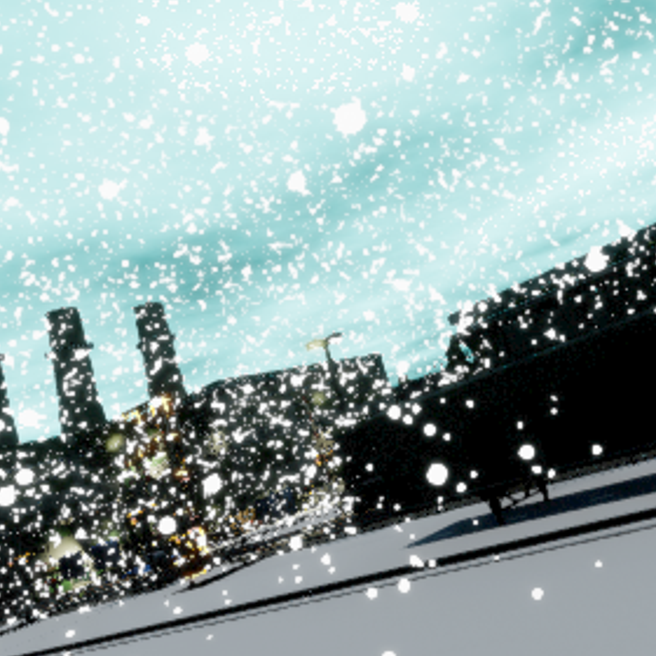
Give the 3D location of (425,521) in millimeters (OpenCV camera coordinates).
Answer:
(3868, 6945, 28489)

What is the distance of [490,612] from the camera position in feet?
39.9

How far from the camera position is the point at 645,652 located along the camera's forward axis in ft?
26.1

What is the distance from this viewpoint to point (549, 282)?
48855 millimetres

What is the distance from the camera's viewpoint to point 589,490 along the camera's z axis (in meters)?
19.6

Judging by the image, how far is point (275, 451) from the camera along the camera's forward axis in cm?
8316

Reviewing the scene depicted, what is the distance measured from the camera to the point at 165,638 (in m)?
22.9

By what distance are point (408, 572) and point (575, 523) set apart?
4.51 m

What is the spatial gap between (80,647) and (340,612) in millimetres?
13781

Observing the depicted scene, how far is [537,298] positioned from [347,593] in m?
34.0

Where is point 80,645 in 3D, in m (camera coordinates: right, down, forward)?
(-7.52, 9.94, 27.36)

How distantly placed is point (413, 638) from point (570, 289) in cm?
3828

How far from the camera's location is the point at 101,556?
215 feet

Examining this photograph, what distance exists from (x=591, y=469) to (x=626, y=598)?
15416 millimetres

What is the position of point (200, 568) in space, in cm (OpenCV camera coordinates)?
(-558, 1118, 3929)

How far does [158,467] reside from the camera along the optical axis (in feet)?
274

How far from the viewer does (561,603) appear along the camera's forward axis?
1111 cm
